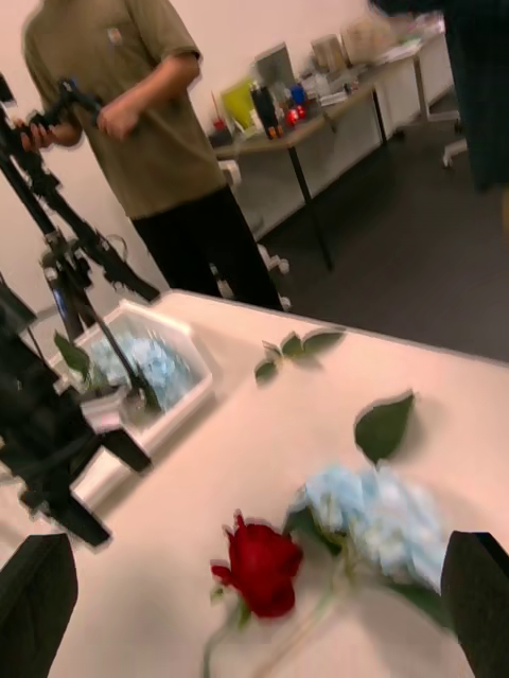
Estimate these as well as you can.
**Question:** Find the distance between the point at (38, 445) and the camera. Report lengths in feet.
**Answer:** It's about 1 foot away.

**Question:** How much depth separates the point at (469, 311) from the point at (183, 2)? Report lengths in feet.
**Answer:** Close to 2 feet.

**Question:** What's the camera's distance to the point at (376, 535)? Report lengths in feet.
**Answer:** Estimated at 1 foot.

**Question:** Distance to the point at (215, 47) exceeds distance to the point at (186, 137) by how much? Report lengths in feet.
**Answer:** Roughly 4 feet.

